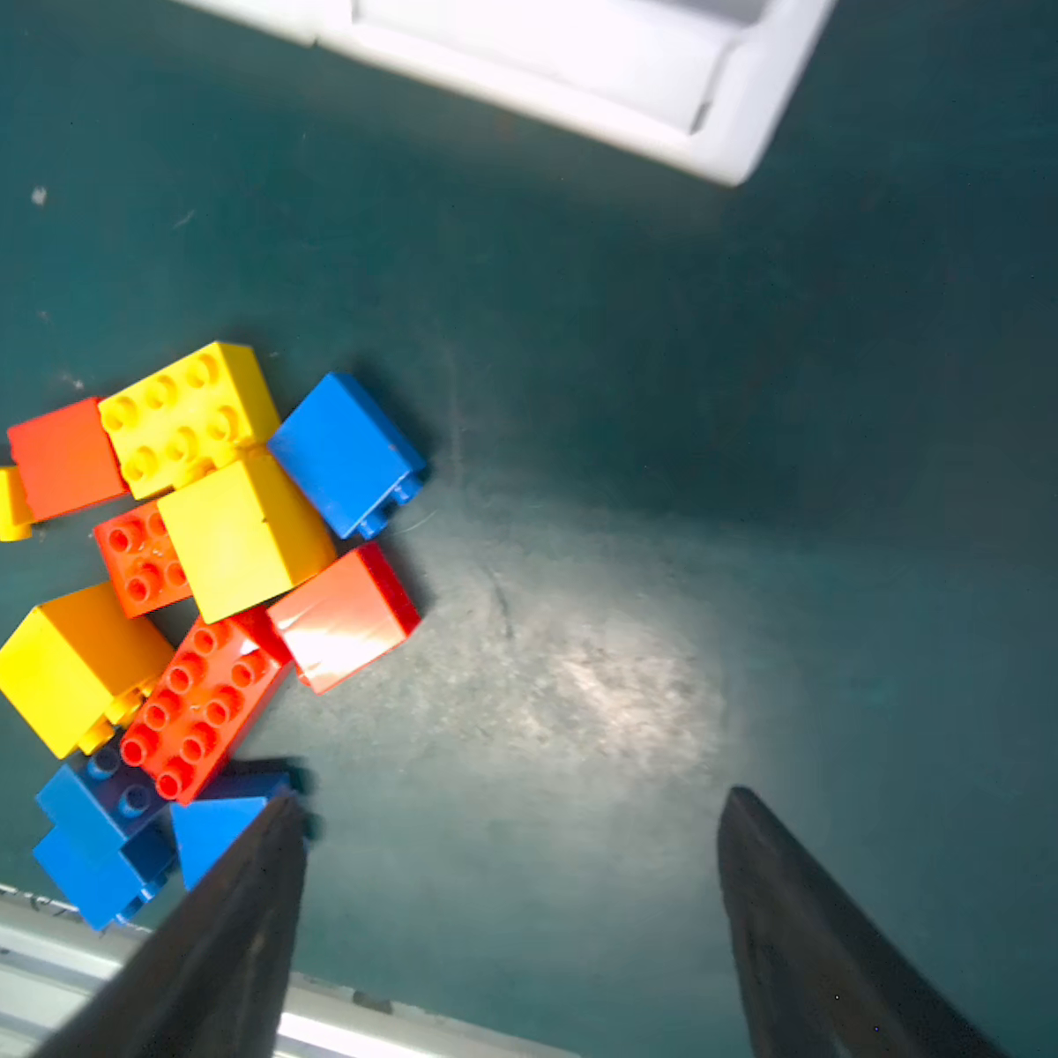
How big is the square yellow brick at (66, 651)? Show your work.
Real size: about 4.5 cm
Edge pixels: (30, 613), (130, 717)
Size in pixels = sqrt((130 - 30)^2 + (717 - 613)^2) = 144 px
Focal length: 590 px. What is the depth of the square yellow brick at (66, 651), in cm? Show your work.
Depth = focal length * real size / size in pixels = 590 * 4.5 / 144 = 18.4 cm
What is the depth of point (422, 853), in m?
0.21
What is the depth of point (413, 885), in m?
0.21
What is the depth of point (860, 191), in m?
0.17
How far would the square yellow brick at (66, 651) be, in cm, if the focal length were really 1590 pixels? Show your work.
Depth = focal length * real size / size in pixels = 1590 * 4.5 / 144 = 49.7 cm
